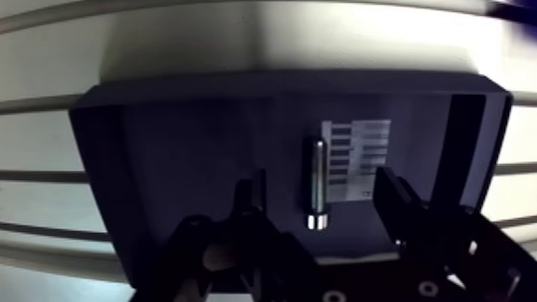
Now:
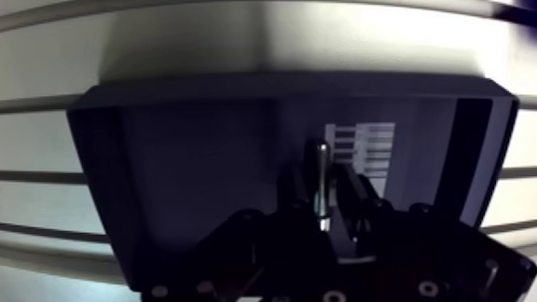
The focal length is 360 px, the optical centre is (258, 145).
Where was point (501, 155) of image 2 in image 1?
[495, 151]
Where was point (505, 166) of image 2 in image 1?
[501, 162]
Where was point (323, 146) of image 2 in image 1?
[320, 143]
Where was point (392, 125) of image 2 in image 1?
[388, 121]
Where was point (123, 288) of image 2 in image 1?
[124, 286]
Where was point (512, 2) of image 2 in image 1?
[506, 0]
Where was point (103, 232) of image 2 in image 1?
[104, 230]
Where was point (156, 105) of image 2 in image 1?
[155, 104]
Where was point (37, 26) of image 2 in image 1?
[39, 28]
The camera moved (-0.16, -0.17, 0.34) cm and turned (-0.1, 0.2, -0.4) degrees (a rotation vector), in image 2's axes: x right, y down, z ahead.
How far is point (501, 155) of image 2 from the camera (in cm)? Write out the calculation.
In image 1: (495, 151)
Lens distortion: too large to triangulate
Depth by eye ≈ 15.0 cm
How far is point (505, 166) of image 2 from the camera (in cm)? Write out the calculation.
In image 1: (501, 162)
Lens distortion: too large to triangulate
Depth by eye ≈ 18.9 cm
